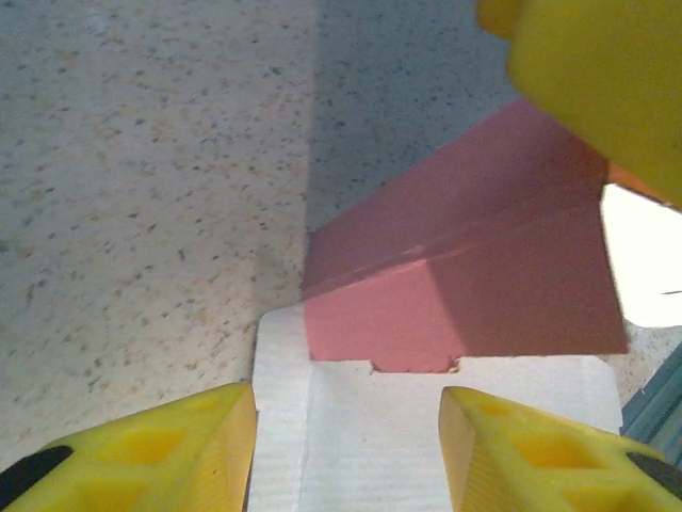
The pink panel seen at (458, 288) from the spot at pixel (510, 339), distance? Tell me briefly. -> Best guess: 1.6cm.
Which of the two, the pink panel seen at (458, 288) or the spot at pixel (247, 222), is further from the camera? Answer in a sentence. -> It would be the spot at pixel (247, 222).
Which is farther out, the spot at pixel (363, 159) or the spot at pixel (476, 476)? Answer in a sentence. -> My answer is the spot at pixel (363, 159).
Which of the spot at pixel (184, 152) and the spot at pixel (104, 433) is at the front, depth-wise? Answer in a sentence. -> The spot at pixel (104, 433) is in front.
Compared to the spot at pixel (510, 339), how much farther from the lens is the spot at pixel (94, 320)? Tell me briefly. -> Around 5.2cm, I think.
